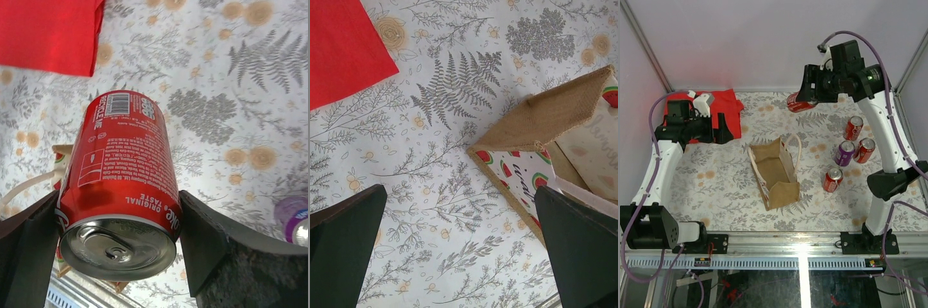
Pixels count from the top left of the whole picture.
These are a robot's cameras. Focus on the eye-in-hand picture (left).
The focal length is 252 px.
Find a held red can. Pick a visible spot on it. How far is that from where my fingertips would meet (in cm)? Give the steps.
Where the fingertips would meet: at (119, 188), depth ≈ 14.9 cm
Held red can: at (118, 167), depth ≈ 11.4 cm
Forward = object depth − fingertip depth = 11.4 − 14.9 = -3.5 cm
Right of the fingertips ≈ 0.0 cm
Down from the fingertips ≈ -1.4 cm
Straight-line distance = √(forward² + right² + down²) = √((-3.5)² + 0.0² + (-1.4)²) = 3.8 cm
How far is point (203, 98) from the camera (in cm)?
45.1
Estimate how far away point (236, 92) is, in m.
0.43
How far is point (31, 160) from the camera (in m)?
0.62
